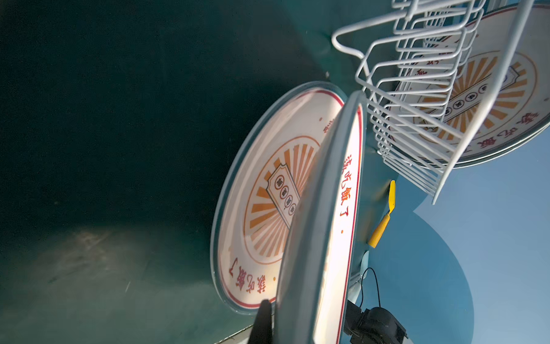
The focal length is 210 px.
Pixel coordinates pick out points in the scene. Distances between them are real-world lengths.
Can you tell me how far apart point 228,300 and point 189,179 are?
0.263 feet

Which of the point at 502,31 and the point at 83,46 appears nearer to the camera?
the point at 83,46

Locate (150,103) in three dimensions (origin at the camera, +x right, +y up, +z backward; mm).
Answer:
(-56, 28, -96)

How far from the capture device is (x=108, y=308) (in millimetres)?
103

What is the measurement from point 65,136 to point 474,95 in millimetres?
403

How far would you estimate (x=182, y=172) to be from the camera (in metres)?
0.114

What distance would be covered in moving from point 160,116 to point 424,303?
85.0cm

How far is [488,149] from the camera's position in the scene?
0.781 ft

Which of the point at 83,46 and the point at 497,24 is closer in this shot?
the point at 83,46

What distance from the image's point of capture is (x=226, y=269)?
0.430ft

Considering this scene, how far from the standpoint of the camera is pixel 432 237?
642 mm

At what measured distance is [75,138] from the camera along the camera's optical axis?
81mm

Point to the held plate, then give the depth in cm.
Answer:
(313, 240), 7.1 cm

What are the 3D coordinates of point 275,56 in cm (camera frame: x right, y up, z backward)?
(0.0, 6.9, -14.0)

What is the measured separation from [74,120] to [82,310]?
84 mm

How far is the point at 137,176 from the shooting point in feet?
0.325

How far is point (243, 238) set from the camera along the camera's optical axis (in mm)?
145

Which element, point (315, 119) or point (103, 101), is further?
point (315, 119)
